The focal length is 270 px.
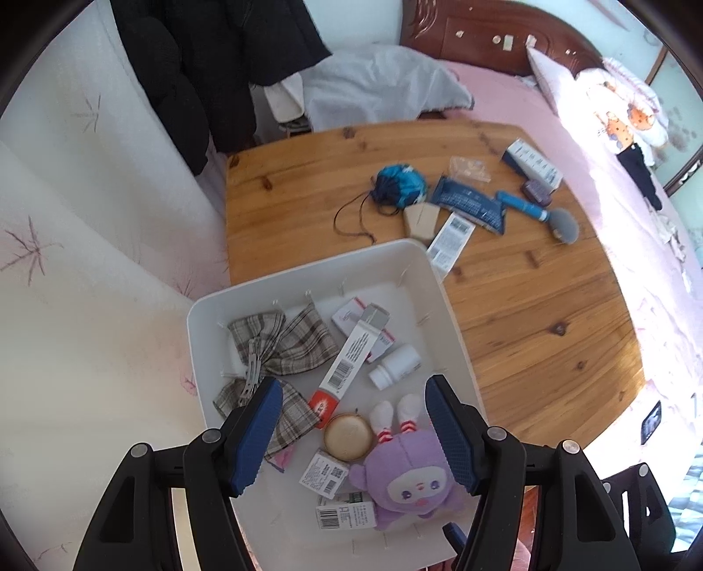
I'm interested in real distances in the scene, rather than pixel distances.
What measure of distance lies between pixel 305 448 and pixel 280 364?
0.357ft

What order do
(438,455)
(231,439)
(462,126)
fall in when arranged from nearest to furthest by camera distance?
(231,439), (438,455), (462,126)

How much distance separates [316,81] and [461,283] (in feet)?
2.266

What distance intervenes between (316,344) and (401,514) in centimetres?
23.7

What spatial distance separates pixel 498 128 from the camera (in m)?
0.496

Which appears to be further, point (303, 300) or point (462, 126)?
point (462, 126)

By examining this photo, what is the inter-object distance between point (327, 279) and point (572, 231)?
18.39 inches

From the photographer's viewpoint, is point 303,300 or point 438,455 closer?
point 438,455

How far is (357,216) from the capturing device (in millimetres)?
395

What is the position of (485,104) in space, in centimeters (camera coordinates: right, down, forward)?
(48.0, -69.1, 68.5)

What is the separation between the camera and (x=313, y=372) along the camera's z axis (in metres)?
0.316

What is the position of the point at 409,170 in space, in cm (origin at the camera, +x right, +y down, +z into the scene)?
(9.2, -19.7, 37.5)

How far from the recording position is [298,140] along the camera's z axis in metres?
0.439

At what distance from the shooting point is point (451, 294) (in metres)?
0.366

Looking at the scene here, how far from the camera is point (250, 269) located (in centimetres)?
36.4

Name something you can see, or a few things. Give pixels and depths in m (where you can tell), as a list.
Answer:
- round gold tin (349, 437): 0.281 m
- pink bed (615, 185)
- white pill bottle (395, 365): 0.297 m
- toothpaste box (347, 365): 0.298 m
- dark blue packet (470, 202): 0.377 m
- white box (450, 240): 0.349 m

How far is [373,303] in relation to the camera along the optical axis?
34.4 cm

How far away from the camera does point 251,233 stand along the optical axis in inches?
14.93
